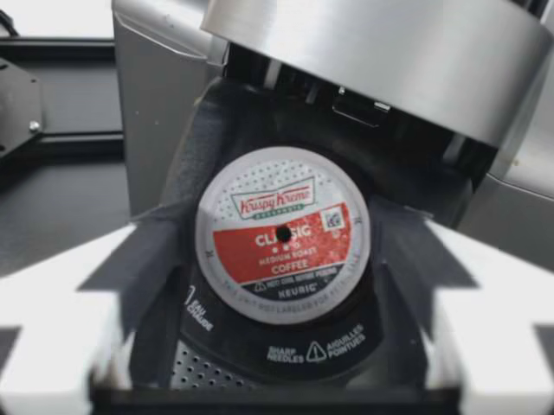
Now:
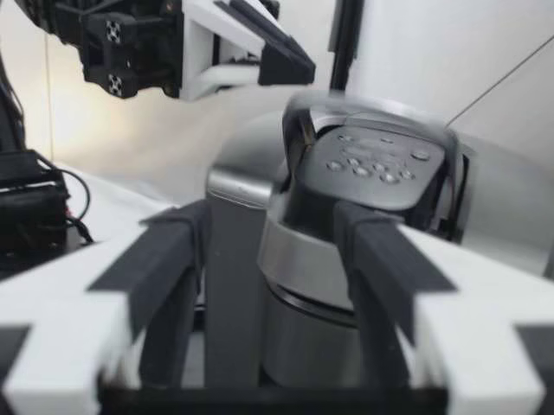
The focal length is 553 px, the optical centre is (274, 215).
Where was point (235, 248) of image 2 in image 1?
[161, 111]
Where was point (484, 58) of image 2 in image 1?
out of view
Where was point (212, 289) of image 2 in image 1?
[133, 160]
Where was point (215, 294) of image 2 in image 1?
[139, 167]
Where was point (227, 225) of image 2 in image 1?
[147, 75]
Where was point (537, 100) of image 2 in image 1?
out of view
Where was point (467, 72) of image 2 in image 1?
out of view
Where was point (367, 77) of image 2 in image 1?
out of view
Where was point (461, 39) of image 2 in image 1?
out of view
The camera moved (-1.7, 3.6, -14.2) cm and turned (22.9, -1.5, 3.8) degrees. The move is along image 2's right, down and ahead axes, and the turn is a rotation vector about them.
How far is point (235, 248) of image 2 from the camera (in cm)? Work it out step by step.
In image 1: (161, 111)
Lens distortion: small
Without the rotation = (161, 111) rotated by (-22.9, 1.5, -3.8) degrees = (176, 342)
Disparity in y = 342 − 248 = 94 px
Pixels from centre = 342 − 215 = 127 px
Depth = (focal length × move down − pixels from centre × move ahead) ÷ disparity = (553 × 3.6 − 127 × (-14.2)) ÷ 94 = (1990.8 − (-1803.4)) ÷ 94 = 3794.2 ÷ 94 = 40.4 cm
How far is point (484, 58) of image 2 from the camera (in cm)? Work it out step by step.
In image 1: out of view, so can't triangulate
Estimated depth ≈ 62.6 cm
